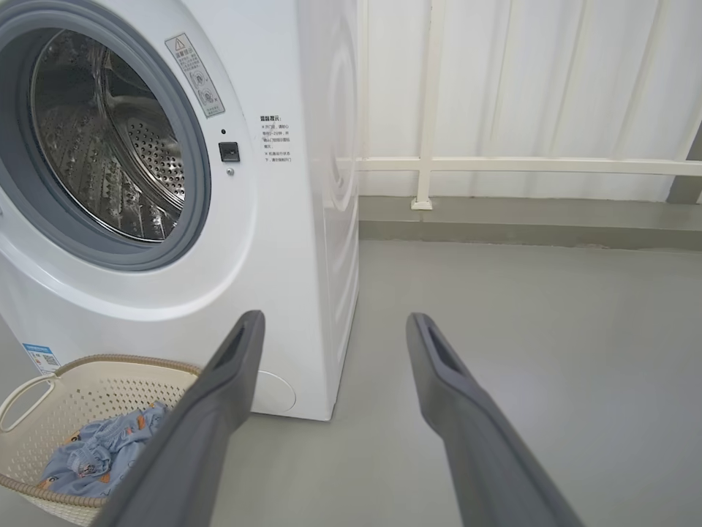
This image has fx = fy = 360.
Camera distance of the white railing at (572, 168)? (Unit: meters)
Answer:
Approximately 1.118 m.
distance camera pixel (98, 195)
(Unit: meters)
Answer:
About 0.539 m.
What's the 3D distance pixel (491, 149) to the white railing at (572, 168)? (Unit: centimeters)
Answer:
Around 23.9 cm.
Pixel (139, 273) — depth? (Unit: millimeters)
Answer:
It's roughly 492 mm from the lens.
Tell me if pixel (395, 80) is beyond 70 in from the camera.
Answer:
No
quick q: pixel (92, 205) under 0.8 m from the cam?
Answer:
Yes
